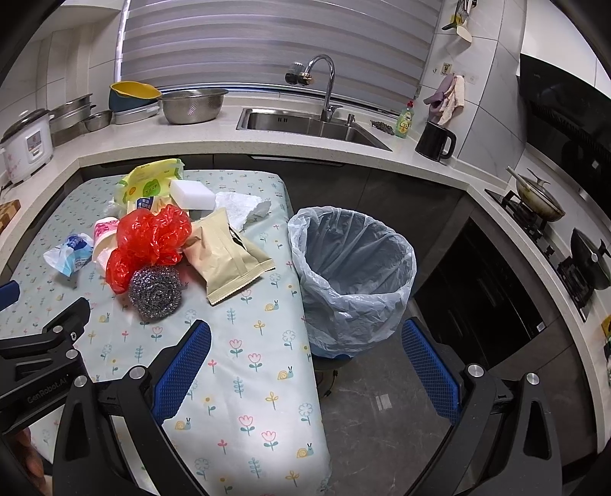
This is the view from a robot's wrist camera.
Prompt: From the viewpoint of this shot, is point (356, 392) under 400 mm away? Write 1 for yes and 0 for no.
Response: 0

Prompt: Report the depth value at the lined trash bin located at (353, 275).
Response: 612 mm.

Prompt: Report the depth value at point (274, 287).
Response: 343 mm.

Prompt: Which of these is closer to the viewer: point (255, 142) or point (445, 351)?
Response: Point (445, 351).

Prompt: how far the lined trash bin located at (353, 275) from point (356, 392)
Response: 645 mm.

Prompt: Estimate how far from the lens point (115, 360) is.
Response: 205 mm.

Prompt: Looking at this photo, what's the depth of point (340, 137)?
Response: 1052 mm.

